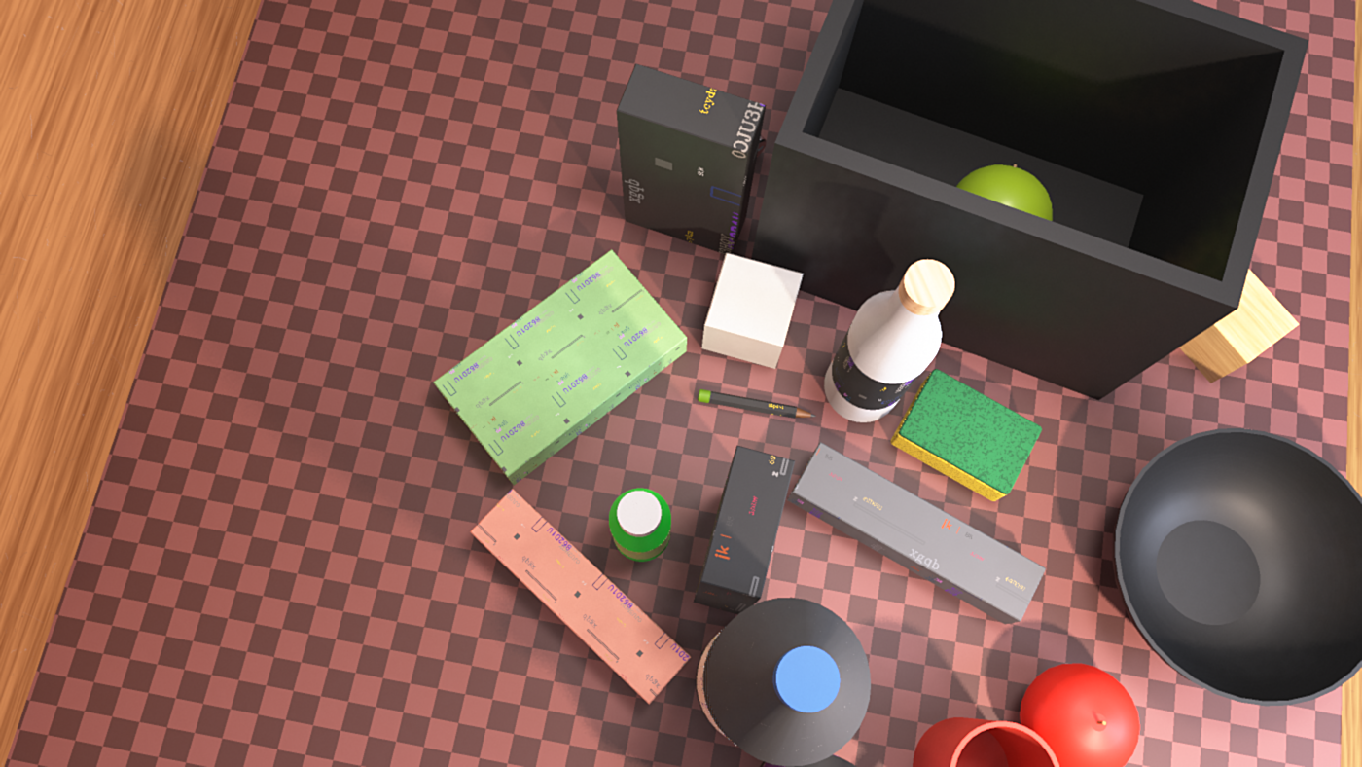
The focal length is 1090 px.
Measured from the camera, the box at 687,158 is seventy-six centimetres away.
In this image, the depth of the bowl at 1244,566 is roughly eighty-four centimetres.
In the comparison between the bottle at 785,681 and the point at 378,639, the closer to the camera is the bottle at 785,681.
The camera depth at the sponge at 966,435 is eighty-three centimetres.
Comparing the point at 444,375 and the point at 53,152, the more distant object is the point at 444,375.
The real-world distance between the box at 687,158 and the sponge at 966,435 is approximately thirty centimetres.
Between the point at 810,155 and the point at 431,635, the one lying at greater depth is the point at 431,635.
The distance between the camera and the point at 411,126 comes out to ninety-three centimetres.
